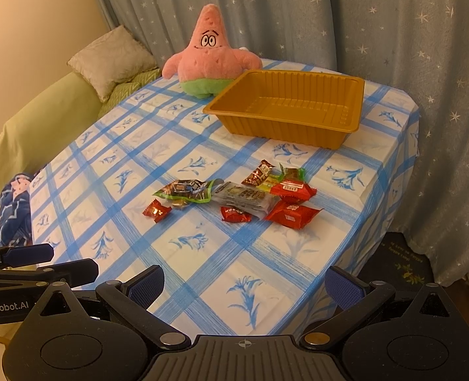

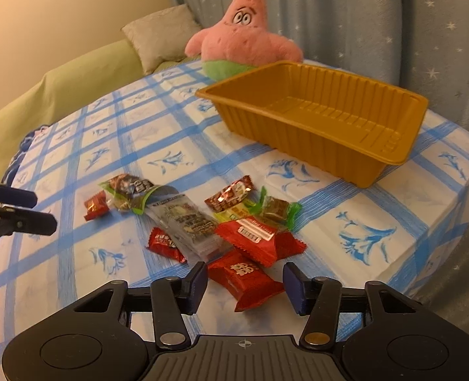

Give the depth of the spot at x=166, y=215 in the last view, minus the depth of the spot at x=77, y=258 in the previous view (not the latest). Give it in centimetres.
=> -14.9
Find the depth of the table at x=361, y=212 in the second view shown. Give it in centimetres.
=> 21.6
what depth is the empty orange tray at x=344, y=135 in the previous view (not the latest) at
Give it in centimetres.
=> 35.6
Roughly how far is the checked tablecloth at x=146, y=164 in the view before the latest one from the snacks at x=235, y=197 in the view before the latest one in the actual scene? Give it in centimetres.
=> 24.9
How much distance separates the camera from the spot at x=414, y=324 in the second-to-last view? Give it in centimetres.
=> 4.9
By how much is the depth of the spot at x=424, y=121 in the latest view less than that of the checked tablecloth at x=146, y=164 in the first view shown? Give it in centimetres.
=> 15.5
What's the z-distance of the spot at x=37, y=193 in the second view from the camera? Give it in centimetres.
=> 34.9
